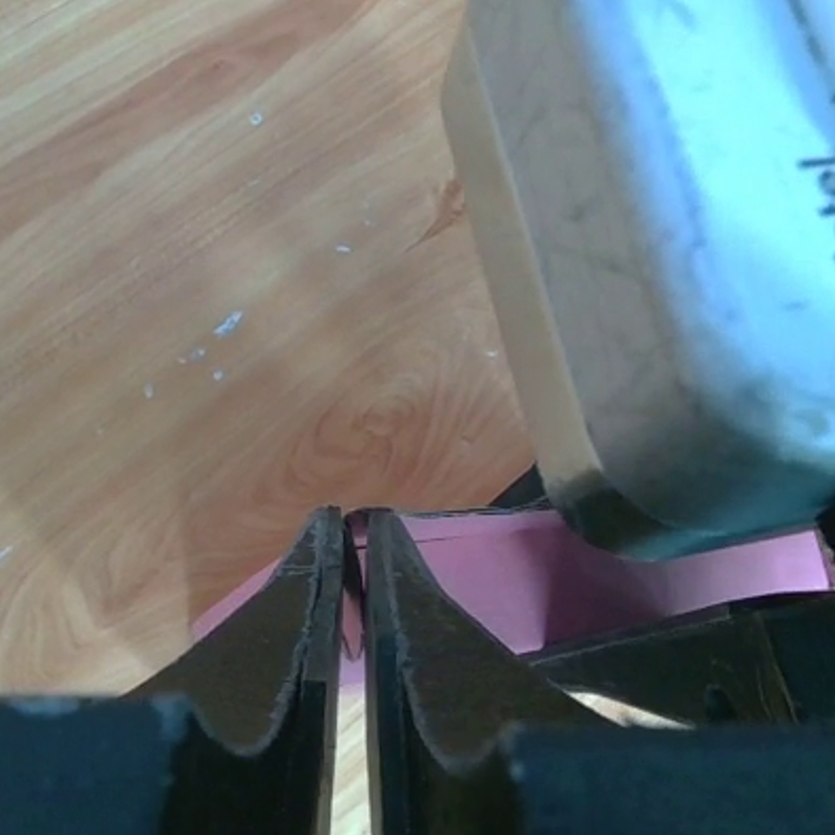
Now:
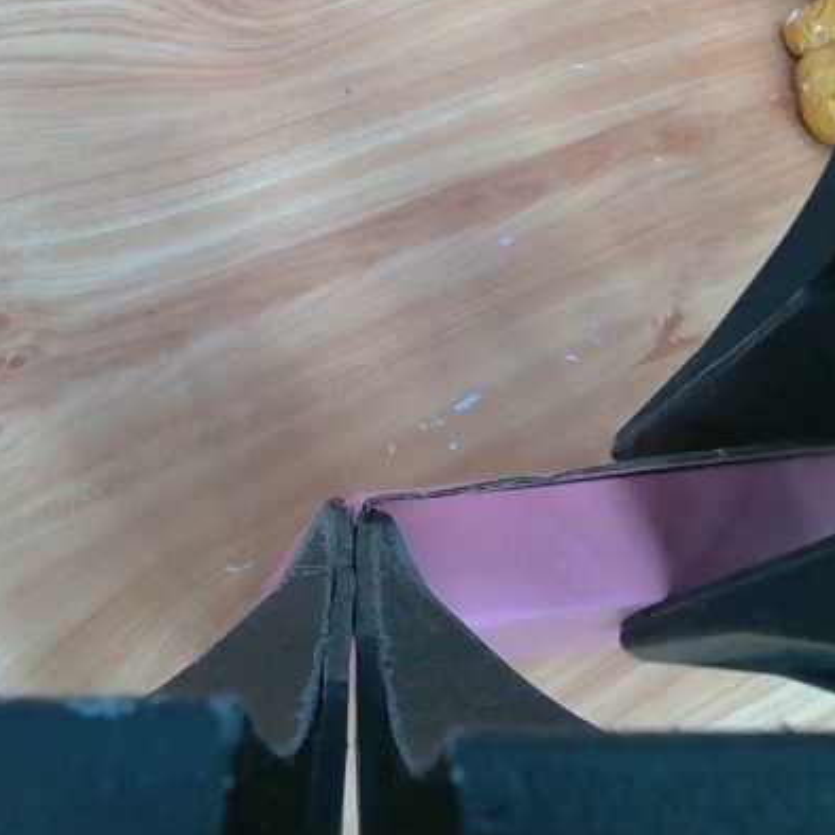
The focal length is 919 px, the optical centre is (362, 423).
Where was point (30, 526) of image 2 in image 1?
out of view
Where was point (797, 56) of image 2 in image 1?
out of view
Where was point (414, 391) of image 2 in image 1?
[166, 321]
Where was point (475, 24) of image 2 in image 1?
out of view
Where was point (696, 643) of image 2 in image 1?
moved
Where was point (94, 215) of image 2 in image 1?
out of view
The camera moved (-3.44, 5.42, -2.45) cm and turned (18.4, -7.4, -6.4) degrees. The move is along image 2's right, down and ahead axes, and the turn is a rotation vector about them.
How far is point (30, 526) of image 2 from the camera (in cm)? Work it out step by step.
Same point in image 1: out of view, so can't triangulate
Depth ≈ 21.6 cm
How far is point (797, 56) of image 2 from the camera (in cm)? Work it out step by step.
Same point in image 1: out of view, so can't triangulate
Depth ≈ 32.9 cm
